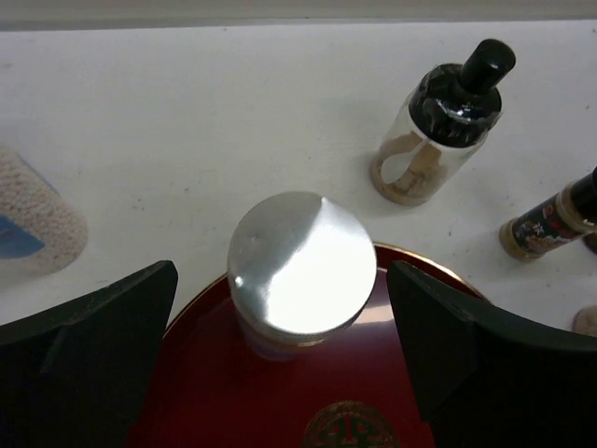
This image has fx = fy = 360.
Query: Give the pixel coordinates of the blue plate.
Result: not in this picture
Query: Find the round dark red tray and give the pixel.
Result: (215, 391)
